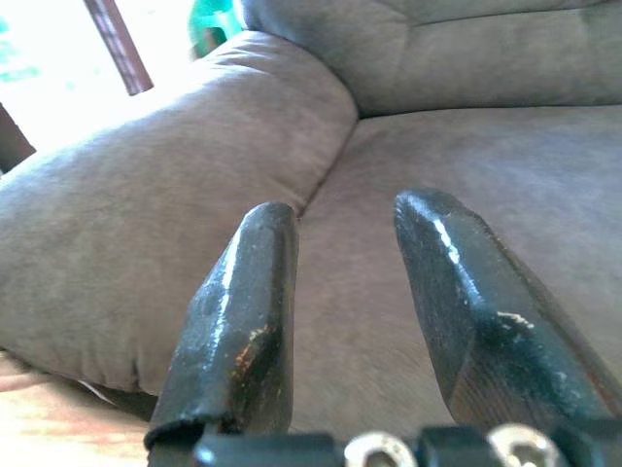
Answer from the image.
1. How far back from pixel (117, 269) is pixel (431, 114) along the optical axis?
The gap is 0.288 m.
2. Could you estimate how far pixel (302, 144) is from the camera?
Around 0.483 m.
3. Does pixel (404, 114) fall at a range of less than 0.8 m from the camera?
Yes
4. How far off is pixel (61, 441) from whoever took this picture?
Close to 0.287 m.
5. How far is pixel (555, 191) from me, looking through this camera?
Roughly 0.373 m from the viewpoint.
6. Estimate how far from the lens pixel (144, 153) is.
Roughly 0.366 m from the viewpoint.
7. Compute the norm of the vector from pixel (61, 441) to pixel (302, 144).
The distance is about 0.372 m.
